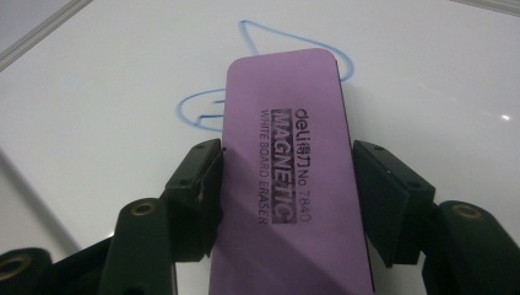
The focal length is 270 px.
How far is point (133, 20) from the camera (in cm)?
20.6
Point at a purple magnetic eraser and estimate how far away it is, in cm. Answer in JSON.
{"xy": [290, 248], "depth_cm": 7.7}
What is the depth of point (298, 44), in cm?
16.4
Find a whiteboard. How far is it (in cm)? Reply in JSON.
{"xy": [113, 91], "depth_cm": 17.4}
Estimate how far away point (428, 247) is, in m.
0.07
